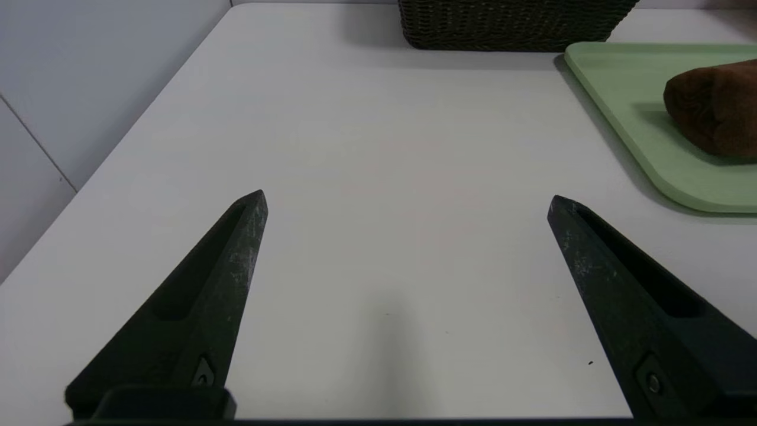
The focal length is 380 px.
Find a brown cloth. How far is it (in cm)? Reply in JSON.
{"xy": [711, 93], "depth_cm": 30.0}
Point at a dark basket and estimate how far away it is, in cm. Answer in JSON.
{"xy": [534, 25], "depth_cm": 41.5}
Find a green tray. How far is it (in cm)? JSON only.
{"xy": [624, 71], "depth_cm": 40.7}
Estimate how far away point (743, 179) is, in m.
0.287
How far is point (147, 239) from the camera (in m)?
0.251
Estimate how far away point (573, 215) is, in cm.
10.9
